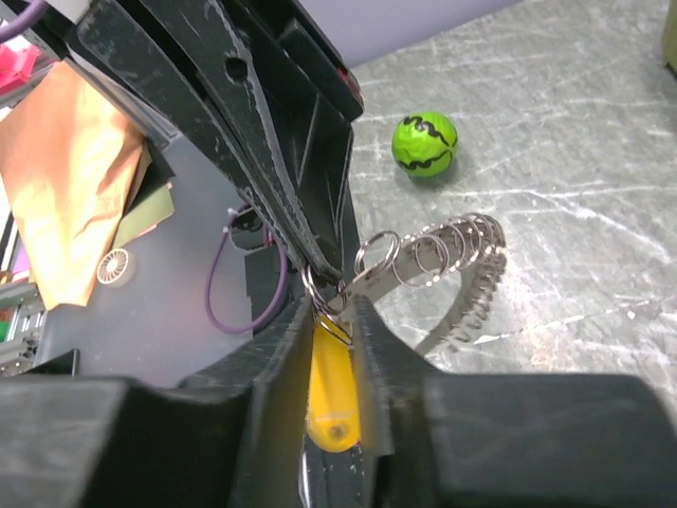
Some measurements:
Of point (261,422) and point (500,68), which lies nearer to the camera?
Point (261,422)
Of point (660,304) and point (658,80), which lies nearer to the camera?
Point (660,304)
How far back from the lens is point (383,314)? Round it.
0.49 m
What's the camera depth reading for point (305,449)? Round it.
0.45 m
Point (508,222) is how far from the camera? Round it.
0.49 m
